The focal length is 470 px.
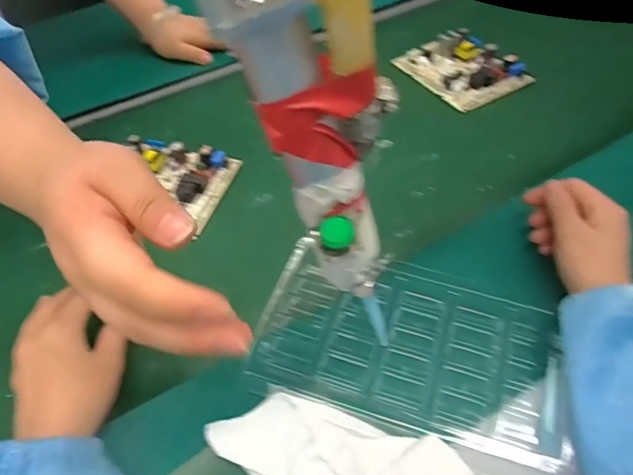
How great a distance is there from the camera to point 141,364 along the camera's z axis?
0.390 meters

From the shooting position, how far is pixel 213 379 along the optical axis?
34.8cm

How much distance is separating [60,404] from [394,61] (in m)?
0.572

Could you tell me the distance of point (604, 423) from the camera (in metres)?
0.281

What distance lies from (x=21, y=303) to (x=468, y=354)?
0.382 m

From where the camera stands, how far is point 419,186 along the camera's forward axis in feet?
1.631

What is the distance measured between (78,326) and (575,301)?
1.148 ft

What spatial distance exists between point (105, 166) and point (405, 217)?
0.315m

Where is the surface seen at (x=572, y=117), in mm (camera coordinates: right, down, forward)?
(304, -143, 564)

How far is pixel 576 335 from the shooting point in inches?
12.26

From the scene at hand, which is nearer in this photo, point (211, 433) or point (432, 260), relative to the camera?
point (211, 433)

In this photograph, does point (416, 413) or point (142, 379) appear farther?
point (142, 379)

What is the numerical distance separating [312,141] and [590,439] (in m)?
0.248

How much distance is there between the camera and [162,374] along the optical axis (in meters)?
0.396

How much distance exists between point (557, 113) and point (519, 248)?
0.260 meters

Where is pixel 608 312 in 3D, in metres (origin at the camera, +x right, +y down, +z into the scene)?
(0.187, 0.048, 0.304)

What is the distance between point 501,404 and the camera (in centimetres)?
31.9

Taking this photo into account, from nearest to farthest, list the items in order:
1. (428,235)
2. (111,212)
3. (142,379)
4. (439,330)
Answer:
1. (111,212)
2. (439,330)
3. (142,379)
4. (428,235)

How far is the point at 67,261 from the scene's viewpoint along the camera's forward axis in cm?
20.3

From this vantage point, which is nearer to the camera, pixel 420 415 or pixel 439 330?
pixel 420 415

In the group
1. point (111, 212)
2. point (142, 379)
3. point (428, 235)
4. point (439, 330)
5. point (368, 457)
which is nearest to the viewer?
point (111, 212)

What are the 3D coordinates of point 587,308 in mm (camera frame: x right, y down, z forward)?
(179, 47, 313)

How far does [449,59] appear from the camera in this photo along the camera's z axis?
2.145 ft
